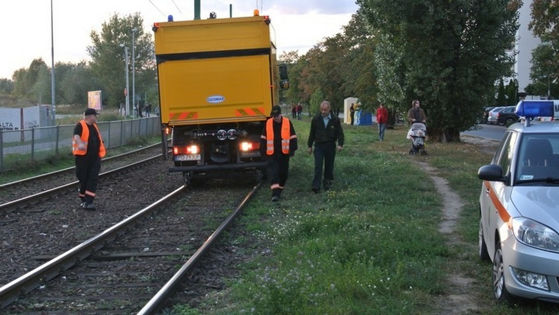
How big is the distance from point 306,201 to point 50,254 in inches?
209

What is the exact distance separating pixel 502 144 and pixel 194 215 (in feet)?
19.3

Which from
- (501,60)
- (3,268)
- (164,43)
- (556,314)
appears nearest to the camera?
(556,314)

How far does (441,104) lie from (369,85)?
56.3 feet

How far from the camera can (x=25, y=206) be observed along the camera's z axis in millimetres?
13465

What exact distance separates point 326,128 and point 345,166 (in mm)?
4273

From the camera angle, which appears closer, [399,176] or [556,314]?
[556,314]

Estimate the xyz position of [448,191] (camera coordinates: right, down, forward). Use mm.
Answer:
(3314, 676, 14334)

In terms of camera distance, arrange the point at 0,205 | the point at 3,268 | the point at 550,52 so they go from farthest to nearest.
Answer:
the point at 550,52, the point at 0,205, the point at 3,268

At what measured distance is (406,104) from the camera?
28.8 meters

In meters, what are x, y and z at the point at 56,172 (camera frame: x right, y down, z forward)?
(-6.08, 0.42, 19.94)

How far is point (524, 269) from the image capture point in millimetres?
5695

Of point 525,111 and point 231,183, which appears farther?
point 231,183

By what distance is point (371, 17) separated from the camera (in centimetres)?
2796

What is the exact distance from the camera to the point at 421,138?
22653 millimetres

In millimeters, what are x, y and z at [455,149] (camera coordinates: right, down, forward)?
(6114, -285, 25387)

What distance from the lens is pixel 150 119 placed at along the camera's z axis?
39.2 metres

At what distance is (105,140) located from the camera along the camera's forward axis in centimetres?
2874

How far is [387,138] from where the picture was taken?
109 ft

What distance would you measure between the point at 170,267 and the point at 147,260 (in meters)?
0.56

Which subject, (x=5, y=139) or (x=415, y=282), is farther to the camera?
(x=5, y=139)

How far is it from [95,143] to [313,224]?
5.11 metres

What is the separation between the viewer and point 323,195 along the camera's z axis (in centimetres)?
1391
